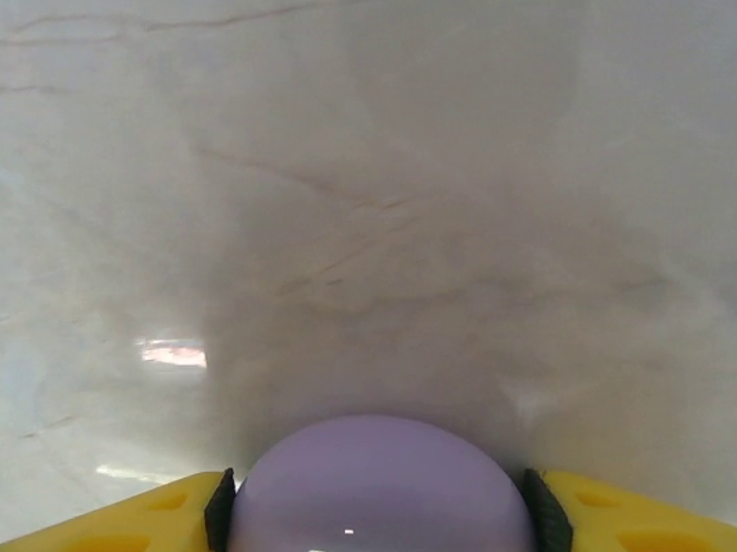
3D distance between the closed round lilac charging case at 387,523 and the point at 642,302 (centimetres): 4.7
Distance (the point at 292,379, the point at 175,157) (centimetres): 3.8
the closed round lilac charging case at 387,523 depth estimate (centimetres): 7.4
Euclidean the point at 227,198–the point at 111,444 (centimetres): 5.6
camera depth of the point at 175,157 (centimetres): 7.5
range the point at 507,435 to the point at 97,469 (centimetres): 7.7
the point at 292,379 camera range (centimetres): 8.8
